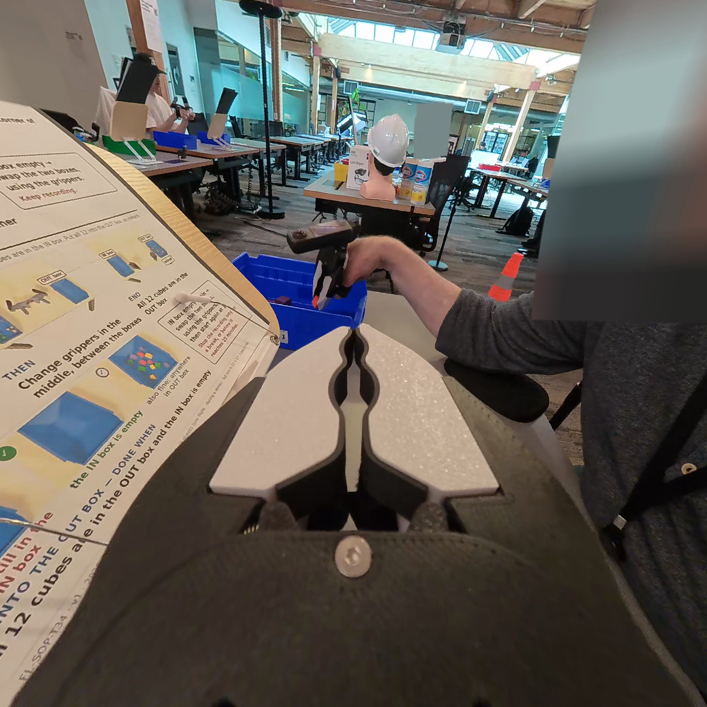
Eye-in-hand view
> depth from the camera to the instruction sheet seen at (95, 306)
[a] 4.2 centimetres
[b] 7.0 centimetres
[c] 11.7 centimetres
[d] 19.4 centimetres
[d] 19.4 centimetres
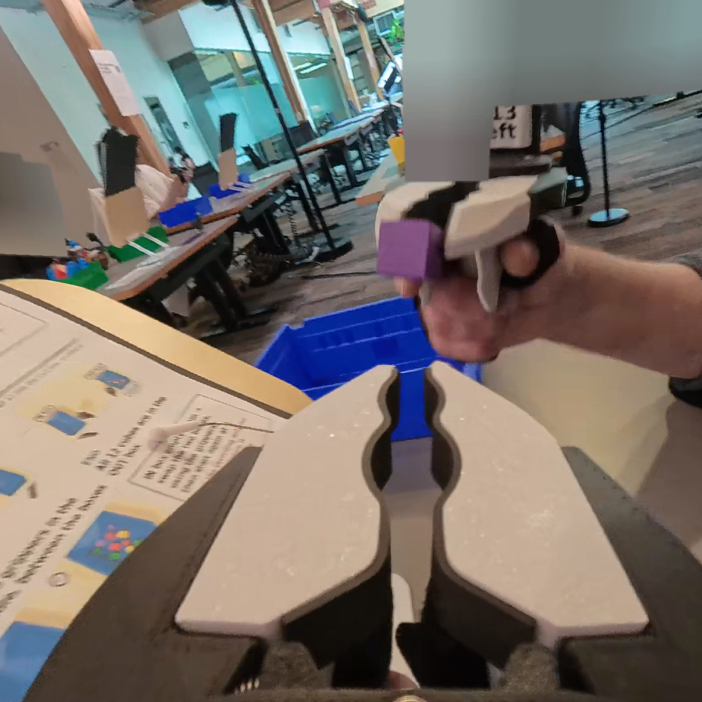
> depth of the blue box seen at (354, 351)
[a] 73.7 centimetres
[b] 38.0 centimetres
[a] 73.7 centimetres
